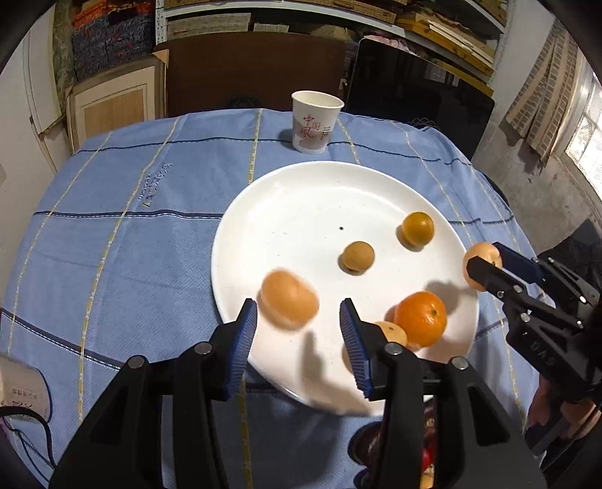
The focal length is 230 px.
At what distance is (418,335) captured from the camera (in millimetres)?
147

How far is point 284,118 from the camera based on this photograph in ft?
1.243

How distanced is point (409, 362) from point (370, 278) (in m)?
0.147

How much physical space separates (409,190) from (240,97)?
3.205 feet

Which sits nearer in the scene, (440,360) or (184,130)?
(440,360)

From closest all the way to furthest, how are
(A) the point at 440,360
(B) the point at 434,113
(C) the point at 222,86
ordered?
(A) the point at 440,360, (C) the point at 222,86, (B) the point at 434,113

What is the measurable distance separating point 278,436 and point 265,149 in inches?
13.32

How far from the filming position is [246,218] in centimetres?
19.8

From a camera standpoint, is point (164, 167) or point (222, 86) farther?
point (222, 86)

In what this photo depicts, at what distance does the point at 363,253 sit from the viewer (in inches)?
7.50

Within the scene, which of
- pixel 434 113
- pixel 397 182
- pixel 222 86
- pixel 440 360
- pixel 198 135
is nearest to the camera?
pixel 440 360

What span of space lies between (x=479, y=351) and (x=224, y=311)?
26.0cm

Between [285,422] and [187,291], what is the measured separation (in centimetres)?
13.2

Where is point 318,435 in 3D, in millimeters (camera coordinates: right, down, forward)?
(15, 138, 128)

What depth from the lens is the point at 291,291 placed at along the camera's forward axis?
14.1 cm

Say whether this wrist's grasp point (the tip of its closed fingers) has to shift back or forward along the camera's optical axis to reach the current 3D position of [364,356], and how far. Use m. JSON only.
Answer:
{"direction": "back", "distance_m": 0.058}

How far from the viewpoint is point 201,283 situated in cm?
18.7

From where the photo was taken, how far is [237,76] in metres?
0.809

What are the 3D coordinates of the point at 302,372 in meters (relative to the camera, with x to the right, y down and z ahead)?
(0.004, 0.087, 0.145)

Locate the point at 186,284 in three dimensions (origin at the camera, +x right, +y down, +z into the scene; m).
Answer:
(-0.097, 0.032, 0.184)

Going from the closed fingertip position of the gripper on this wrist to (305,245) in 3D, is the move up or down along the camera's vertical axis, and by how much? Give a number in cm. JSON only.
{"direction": "up", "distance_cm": 3.7}

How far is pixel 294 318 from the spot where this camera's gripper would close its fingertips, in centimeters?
1.7

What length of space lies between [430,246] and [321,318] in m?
0.153

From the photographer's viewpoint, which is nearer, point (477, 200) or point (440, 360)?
point (440, 360)

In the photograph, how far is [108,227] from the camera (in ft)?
0.661

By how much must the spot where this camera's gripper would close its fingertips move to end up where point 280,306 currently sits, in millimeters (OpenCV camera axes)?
(-11, 2, 11)

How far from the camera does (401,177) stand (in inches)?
12.88
